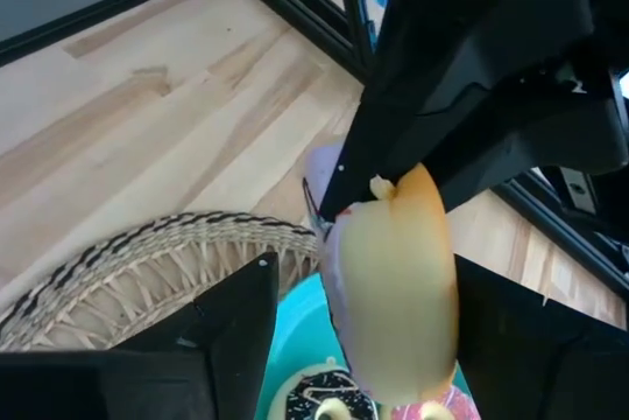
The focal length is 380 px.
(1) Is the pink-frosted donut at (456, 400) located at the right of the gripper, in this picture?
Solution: yep
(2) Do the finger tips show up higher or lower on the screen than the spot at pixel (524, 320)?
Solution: higher
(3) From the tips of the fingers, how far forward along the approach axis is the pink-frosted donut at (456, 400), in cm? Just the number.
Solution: 14.9
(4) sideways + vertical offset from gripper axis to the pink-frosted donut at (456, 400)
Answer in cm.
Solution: right: 9.9; down: 21.4
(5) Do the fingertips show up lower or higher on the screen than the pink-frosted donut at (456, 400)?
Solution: higher
